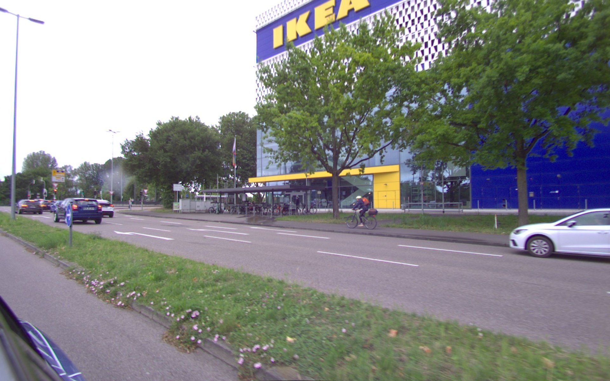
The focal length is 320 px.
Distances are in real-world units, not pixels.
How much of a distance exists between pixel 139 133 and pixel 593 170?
42964 millimetres

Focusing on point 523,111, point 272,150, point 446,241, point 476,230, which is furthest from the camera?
point 272,150

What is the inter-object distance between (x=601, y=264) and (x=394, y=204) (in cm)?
2965

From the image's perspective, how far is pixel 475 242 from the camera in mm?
12642

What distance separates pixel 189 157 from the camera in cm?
3955

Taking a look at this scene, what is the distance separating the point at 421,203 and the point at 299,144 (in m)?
14.6

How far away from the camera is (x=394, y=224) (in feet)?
61.7

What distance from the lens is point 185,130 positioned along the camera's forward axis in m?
37.8

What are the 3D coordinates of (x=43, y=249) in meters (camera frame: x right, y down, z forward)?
(-6.88, 1.56, 8.50)

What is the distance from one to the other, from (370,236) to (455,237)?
3.62 metres

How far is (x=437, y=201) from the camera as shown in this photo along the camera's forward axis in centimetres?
3409

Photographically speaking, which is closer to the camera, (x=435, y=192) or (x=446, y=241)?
(x=446, y=241)

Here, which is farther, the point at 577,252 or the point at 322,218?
the point at 322,218

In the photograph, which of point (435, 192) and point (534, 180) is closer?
point (534, 180)

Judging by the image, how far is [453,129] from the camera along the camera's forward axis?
16232mm

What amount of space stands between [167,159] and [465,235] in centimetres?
3171

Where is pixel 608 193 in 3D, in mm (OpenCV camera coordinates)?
(24848, 291, 25539)

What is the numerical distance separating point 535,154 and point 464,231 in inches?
209

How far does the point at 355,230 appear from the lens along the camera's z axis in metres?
17.3

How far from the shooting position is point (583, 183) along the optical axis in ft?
87.1

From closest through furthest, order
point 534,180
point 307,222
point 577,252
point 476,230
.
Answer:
point 577,252, point 476,230, point 307,222, point 534,180

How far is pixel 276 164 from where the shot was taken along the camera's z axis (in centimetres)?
2598

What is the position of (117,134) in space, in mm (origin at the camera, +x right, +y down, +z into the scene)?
(-34626, -10102, 59864)
